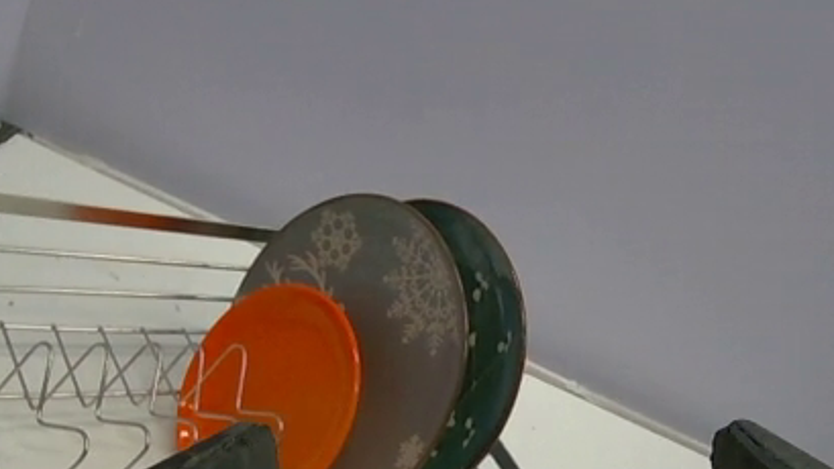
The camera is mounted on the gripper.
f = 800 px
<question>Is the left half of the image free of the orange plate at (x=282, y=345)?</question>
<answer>no</answer>
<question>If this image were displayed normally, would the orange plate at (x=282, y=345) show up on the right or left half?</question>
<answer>left</answer>
